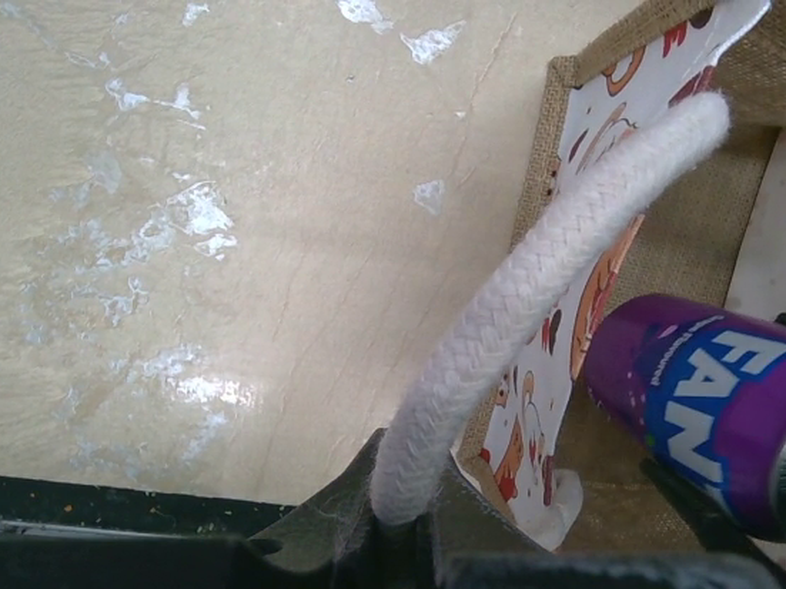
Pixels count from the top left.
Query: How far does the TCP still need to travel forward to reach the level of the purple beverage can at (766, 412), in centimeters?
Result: 0.5
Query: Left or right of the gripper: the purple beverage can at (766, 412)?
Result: right
